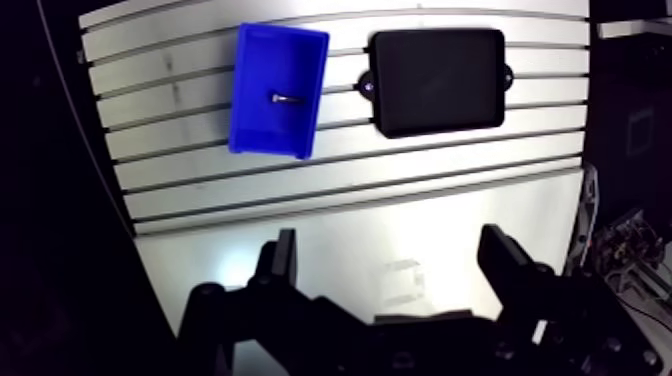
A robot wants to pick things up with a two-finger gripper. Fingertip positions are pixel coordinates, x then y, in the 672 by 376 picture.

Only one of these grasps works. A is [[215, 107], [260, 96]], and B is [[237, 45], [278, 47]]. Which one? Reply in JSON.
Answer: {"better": "A", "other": "off_balance"}

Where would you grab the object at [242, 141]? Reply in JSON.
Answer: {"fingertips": [[302, 95], [325, 97]]}

